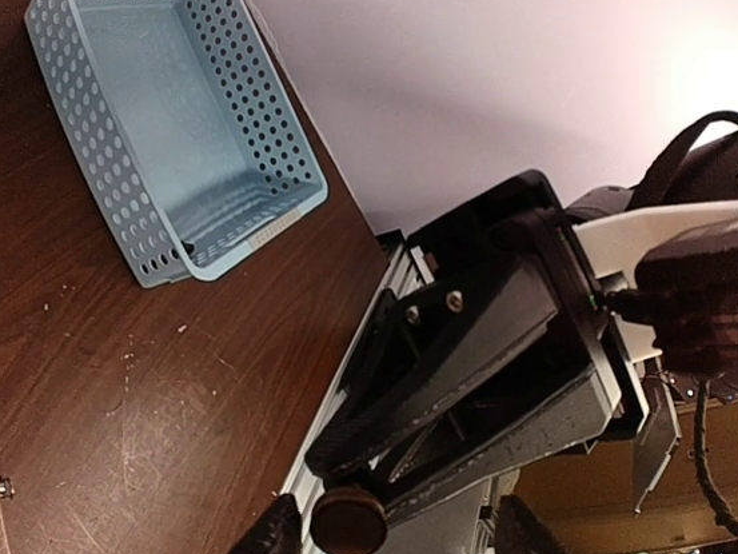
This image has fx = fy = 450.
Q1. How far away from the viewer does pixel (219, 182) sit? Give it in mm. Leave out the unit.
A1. 437

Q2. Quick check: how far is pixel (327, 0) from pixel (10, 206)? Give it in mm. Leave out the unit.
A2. 506

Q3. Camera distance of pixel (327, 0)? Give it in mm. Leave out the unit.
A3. 565

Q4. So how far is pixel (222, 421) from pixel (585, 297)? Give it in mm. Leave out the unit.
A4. 343

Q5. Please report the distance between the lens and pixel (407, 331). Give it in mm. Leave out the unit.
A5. 151

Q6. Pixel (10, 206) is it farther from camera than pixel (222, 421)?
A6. No.

